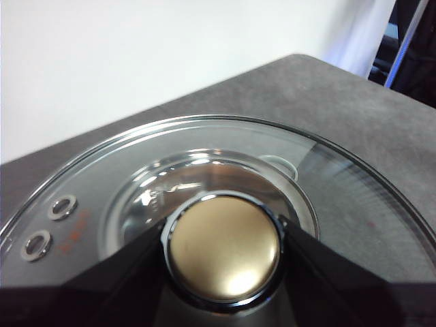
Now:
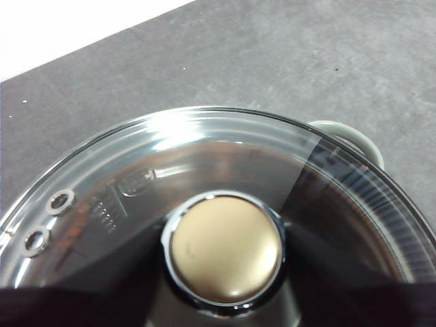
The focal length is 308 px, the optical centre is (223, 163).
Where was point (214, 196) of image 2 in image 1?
moved
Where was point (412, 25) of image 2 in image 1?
[348, 105]
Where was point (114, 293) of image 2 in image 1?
on the gripper
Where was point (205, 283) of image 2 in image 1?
moved
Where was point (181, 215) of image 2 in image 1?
moved
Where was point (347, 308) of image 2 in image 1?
on the gripper
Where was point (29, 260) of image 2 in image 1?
moved
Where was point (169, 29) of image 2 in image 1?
[182, 107]
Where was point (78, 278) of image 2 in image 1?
on the gripper
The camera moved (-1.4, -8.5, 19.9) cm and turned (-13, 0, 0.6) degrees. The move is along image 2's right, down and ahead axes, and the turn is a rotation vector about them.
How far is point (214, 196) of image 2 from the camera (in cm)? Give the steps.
Match in image 1: it moved, so can't triangulate
Estimated depth: about 11.0 cm
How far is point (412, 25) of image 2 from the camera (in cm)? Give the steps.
Match in image 1: (348, 105)
Lens distortion: small
Without the rotation = (348, 105) rotated by (13, 0, -0.6) degrees = (356, 27)
Disparity in x = 356 - 412 = -56 px
Pixels from centre = 356 - 223 = 133 px
Depth = (focal length * move right - pixels from centre * move ahead) / disparity = (308 * (-1.4) - 133 * 19.9) / (-56) = (-431.2 - 2646.7) / (-56) = -3077.9 / (-56) = 55.0 cm
